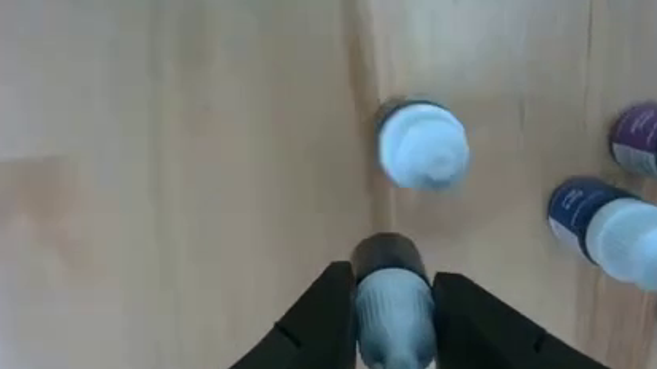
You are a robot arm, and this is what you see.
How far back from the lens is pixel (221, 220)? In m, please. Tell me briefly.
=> Roughly 0.141 metres.
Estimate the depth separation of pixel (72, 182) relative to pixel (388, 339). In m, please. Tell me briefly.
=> Just about 0.053 metres.
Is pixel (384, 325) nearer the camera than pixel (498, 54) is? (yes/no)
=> Yes
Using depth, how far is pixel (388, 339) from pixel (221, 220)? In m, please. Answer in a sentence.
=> My estimate is 0.069 metres.
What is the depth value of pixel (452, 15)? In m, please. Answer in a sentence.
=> It's roughly 0.128 metres from the lens.
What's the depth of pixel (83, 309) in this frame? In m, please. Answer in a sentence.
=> Pixel (83, 309) sits about 0.148 metres away.
